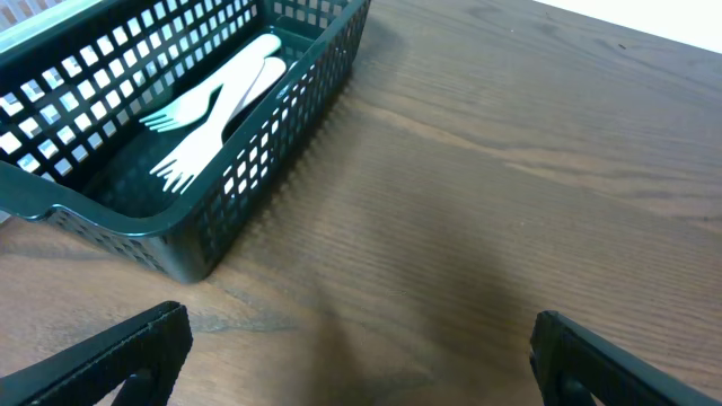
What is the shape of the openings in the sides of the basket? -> The openings are small and roughly rectangular.
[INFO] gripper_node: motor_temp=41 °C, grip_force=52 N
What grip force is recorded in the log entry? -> 52 N
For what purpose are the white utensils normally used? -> Eating food.
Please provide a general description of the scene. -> A dark green perforated plastic basket holding white plastic forks rests on a brown wood-grained surface. The tips of two black gripper fingers are visible at the lower edge of the view, and much of the surface is otherwise empty.
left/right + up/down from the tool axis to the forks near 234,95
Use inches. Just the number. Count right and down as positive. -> -3.9, -1.1
